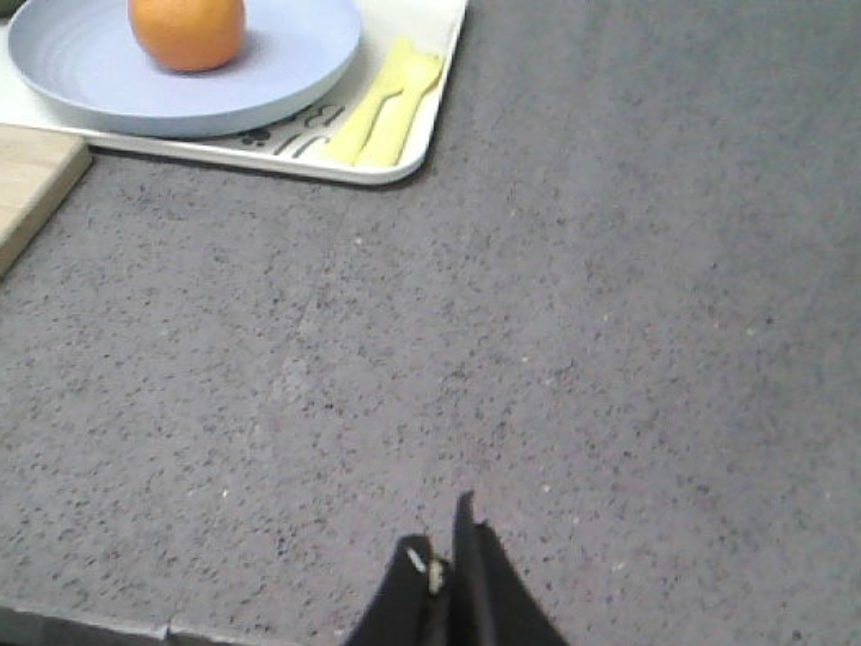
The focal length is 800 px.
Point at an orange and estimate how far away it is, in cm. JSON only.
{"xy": [189, 33], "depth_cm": 50.8}
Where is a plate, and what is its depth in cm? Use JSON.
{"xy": [76, 53], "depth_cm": 55.8}
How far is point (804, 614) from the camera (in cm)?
31.4
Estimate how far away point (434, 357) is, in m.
0.39
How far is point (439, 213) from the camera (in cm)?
46.7
